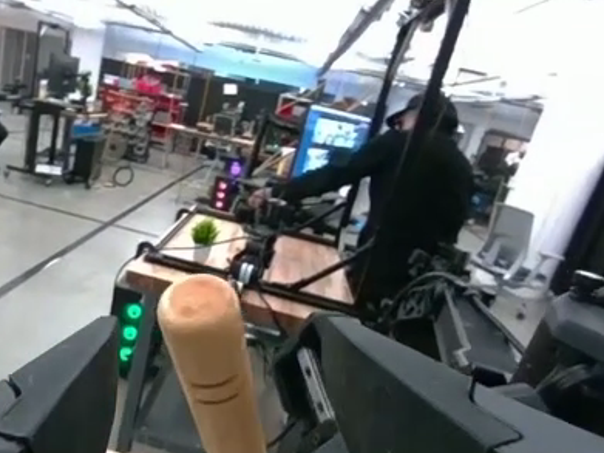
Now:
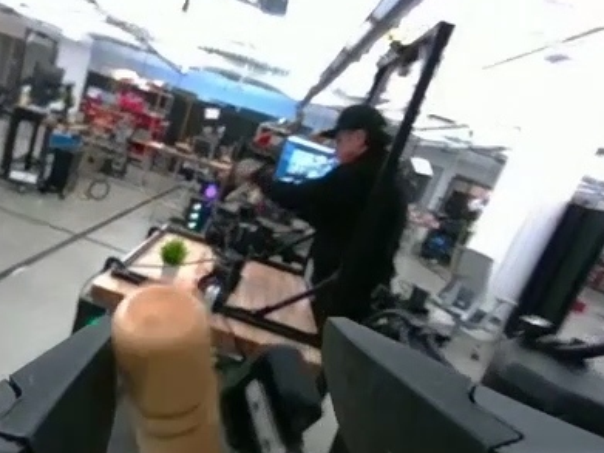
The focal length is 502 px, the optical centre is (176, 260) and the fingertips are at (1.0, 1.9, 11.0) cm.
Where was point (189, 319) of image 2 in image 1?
[221, 306]
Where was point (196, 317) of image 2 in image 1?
[228, 304]
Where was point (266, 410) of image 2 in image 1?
[317, 376]
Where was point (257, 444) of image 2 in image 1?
[311, 406]
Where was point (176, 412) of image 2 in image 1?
[218, 381]
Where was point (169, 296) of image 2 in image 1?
[203, 286]
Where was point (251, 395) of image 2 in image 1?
[302, 361]
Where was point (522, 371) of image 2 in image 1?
[576, 329]
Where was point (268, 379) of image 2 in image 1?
[316, 347]
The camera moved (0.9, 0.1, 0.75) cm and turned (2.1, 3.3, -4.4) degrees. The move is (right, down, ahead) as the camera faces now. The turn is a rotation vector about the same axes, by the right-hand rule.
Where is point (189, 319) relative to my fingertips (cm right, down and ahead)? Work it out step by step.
Same point in image 1: (221, 306)
Lens distortion: small
Corrected for the turn = (221, 306) rotated by (-2.1, -3.3, 4.4) degrees = (188, 327)
Shift in y = 327 - 319 = 8 px, too small to triangulate
Estimated depth ≈ 9.2 cm
Right of the camera = (x - centre x) · depth / focal length = (189 - 176) · 9.2 / 502 = 0.2 cm
Down from the camera = (y - centre y) · depth / focal length = (319 - 260) · 9.2 / 502 = 1.1 cm
Offset = (right, down, depth) - fingertips = (0.2, 1.1, 9.2) - (1.0, 1.9, 11.0) = (-0.8, -0.8, -1.8) cm
Between the fingers? maybe
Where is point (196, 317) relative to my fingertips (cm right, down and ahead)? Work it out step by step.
Same point in image 1: (228, 304)
Lens distortion: small
Corrected for the turn = (228, 304) rotated by (-2.1, -3.3, 4.4) degrees = (195, 325)
Shift in y = 325 - 317 = 8 px, too small to triangulate
Estimated depth ≈ 9.4 cm
Right of the camera = (x - centre x) · depth / focal length = (196 - 176) · 9.4 / 502 = 0.4 cm
Down from the camera = (y - centre y) · depth / focal length = (317 - 260) · 9.4 / 502 = 1.1 cm
Offset = (right, down, depth) - fingertips = (0.4, 1.1, 9.4) - (1.0, 1.9, 11.0) = (-0.6, -0.8, -1.6) cm
Between the fingers? maybe
